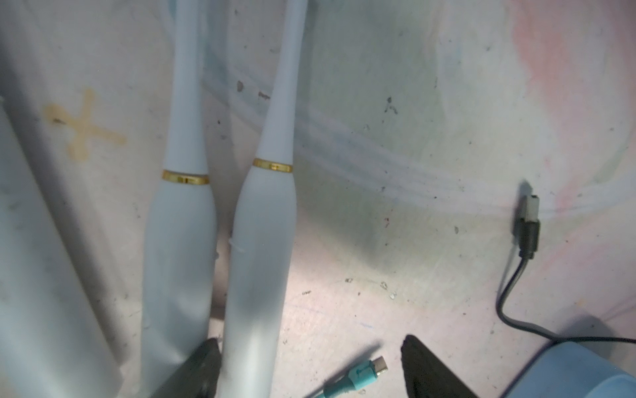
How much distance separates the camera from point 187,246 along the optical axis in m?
0.076

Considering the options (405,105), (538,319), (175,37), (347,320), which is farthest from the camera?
(538,319)

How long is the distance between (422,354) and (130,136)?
127 mm

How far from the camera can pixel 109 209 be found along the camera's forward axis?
8.5 cm

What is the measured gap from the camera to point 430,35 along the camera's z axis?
0.299 ft

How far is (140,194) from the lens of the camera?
0.282 feet

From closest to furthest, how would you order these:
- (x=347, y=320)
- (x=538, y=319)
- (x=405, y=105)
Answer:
(x=405, y=105)
(x=347, y=320)
(x=538, y=319)

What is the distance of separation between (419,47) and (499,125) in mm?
55

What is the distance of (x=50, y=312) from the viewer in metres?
0.076

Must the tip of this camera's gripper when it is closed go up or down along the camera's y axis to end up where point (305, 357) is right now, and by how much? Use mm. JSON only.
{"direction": "down", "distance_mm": 23}

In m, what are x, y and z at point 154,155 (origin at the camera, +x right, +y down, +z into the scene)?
(-0.059, -0.020, 0.084)

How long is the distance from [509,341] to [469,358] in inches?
1.23

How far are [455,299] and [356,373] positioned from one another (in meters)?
0.072

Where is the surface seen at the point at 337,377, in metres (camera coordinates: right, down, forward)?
(0.016, 0.090, 0.131)

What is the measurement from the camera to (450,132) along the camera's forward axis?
0.104 meters

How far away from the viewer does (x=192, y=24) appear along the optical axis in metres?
0.075

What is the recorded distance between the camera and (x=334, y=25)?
0.084 m

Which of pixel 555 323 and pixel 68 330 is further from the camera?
pixel 555 323

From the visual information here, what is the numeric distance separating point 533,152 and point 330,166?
11.0 cm

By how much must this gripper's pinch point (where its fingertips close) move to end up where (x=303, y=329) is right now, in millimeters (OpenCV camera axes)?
(-4, 6, 22)

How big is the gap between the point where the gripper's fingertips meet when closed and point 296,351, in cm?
3.2

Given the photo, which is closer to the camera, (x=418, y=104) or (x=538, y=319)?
(x=418, y=104)

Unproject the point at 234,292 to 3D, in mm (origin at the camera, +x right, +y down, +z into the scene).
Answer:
(-29, 28, 84)

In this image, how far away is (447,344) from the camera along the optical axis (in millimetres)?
142

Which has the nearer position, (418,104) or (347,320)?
(418,104)

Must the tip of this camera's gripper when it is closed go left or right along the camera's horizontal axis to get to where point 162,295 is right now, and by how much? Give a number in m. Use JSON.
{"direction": "left", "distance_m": 0.050}

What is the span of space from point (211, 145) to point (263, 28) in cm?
4.4
